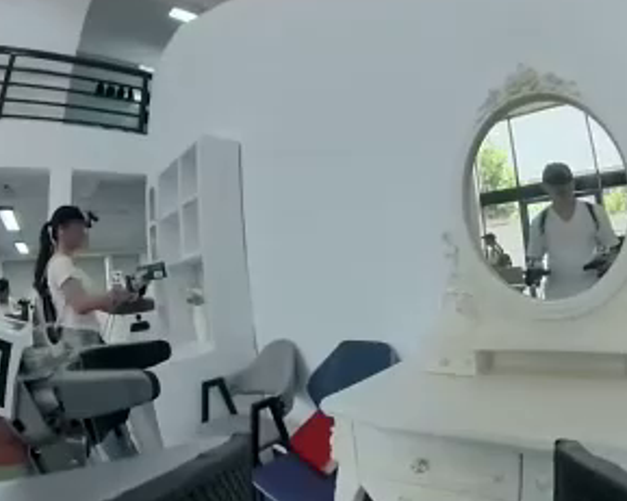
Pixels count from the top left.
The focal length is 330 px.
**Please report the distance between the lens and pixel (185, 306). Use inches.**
80.4 in, roughly.

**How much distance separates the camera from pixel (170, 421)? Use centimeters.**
Estimated at 142.3 cm.

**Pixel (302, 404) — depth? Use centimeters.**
That's 145.2 cm.

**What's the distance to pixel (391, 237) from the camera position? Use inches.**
Looks like 43.6 in.

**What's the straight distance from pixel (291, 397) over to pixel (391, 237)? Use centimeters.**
Somewhere around 81.5 cm.

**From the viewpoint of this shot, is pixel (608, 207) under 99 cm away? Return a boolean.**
true

